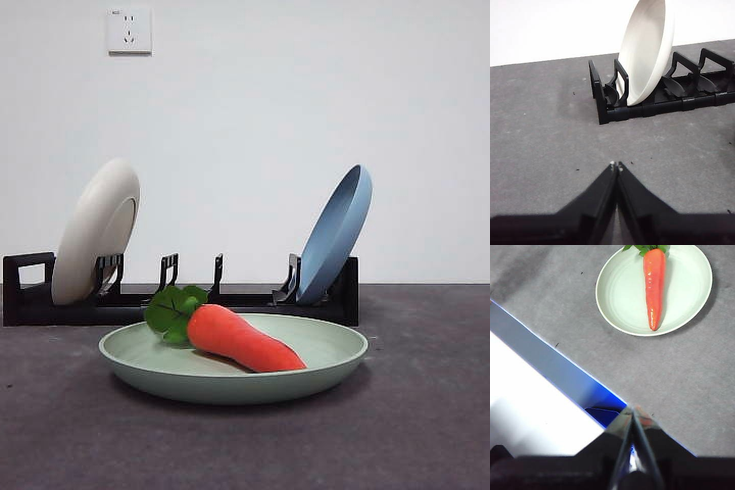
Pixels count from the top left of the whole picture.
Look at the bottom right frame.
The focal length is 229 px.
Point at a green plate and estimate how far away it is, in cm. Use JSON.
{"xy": [691, 285], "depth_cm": 39.8}
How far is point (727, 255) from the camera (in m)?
0.404
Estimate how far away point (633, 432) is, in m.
0.116
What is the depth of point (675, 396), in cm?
35.1
